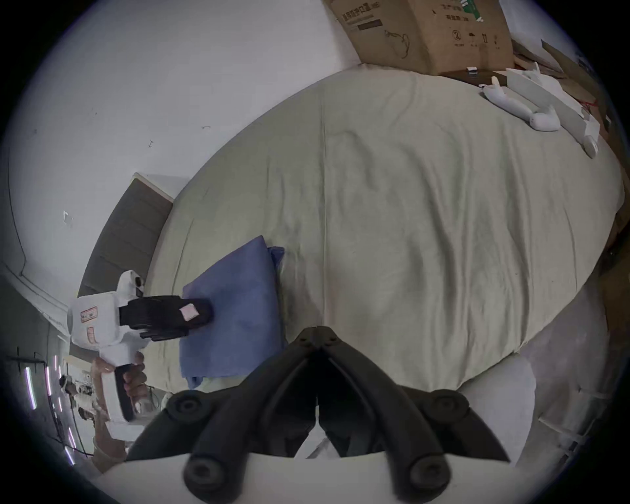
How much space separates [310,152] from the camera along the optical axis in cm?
34.5

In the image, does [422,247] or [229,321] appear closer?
[422,247]

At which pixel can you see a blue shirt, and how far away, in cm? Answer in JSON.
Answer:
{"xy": [236, 307], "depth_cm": 22.9}

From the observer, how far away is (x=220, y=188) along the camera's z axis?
51.9 cm

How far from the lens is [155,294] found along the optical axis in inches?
19.91

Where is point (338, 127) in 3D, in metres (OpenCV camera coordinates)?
(0.051, -0.270, 0.344)

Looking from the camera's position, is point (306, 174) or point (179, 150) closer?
point (306, 174)

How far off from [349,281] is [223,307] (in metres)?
0.177

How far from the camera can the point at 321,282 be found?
21.1 cm

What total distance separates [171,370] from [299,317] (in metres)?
0.384

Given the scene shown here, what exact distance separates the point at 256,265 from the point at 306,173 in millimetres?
188

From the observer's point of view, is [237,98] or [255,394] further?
[237,98]

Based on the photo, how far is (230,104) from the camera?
718 mm

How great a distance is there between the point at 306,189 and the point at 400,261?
191 mm

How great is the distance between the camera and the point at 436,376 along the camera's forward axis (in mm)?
117

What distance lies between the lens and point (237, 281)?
0.246 meters

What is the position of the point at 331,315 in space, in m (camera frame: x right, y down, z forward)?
(0.017, 0.067, 0.188)

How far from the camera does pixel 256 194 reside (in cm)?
36.9
